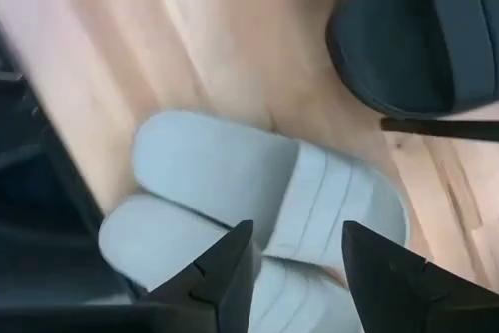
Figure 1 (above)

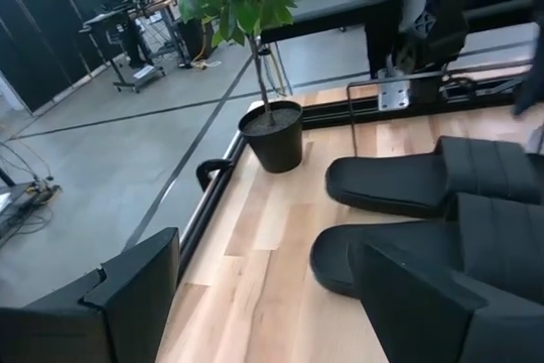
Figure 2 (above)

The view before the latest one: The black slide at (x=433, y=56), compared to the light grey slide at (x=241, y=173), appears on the right side in the image.
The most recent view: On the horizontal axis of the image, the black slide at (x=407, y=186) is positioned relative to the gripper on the right.
